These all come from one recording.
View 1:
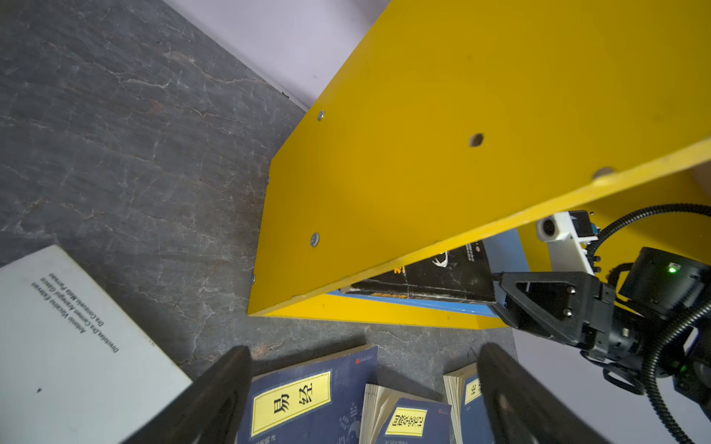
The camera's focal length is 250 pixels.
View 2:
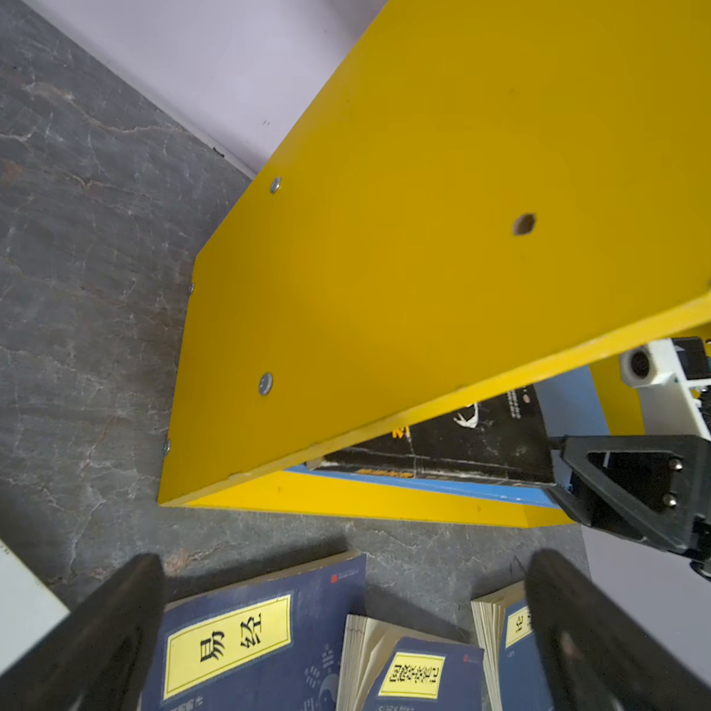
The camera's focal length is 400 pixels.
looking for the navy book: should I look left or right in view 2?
right
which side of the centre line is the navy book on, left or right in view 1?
right
